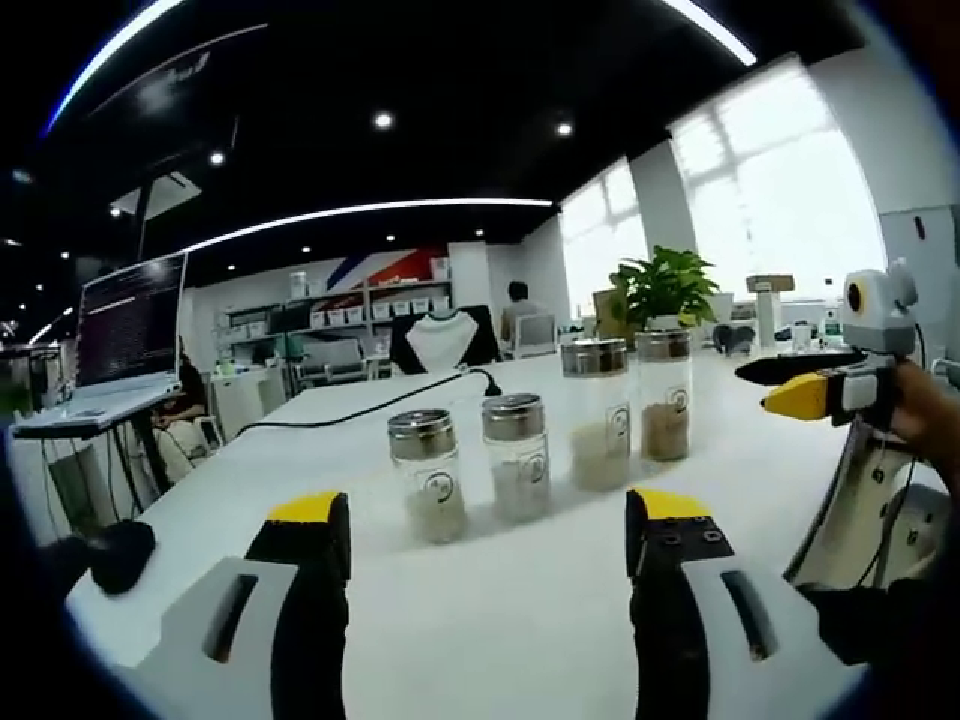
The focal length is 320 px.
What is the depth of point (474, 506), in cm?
23.8
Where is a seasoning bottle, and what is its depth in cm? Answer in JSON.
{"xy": [422, 435], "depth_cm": 18.3}
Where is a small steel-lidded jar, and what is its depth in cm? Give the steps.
Location: (515, 434)
Edge pixels: (490, 460), (547, 454)
Apparent span = √((547 − 490)² + (460 − 454)²) = 57 px
Actual span ≈ 3.9 cm
Depth = focal length × actual span / apparent span = 320 × 3.9 / 57 = 21.9 cm
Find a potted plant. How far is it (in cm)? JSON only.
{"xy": [662, 293], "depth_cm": 89.0}
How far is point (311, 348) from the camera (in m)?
4.369
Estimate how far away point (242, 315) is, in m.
4.051
